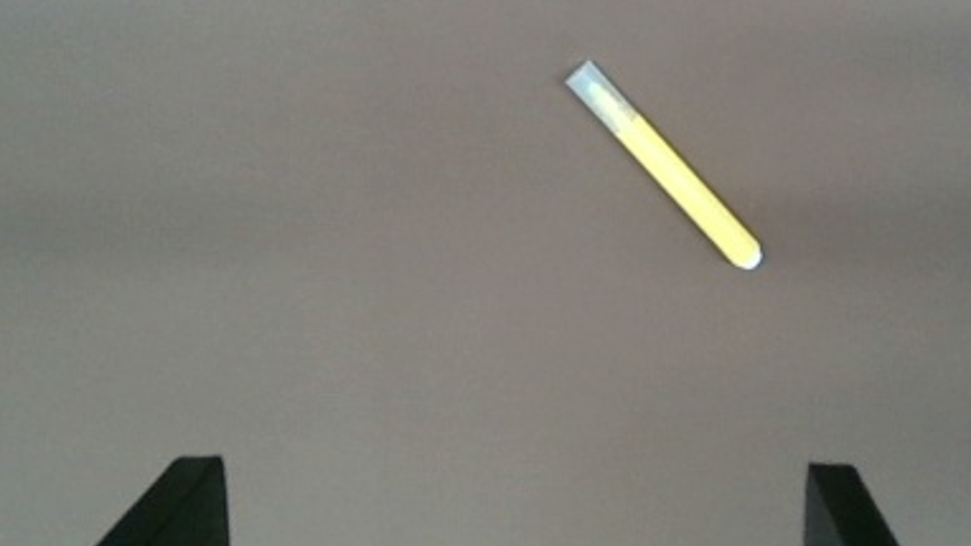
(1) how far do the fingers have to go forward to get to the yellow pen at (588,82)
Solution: That'd be 313 millimetres.
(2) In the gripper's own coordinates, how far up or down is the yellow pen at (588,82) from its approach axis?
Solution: Move the gripper 47 millimetres up.
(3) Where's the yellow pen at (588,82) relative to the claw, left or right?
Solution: Right!
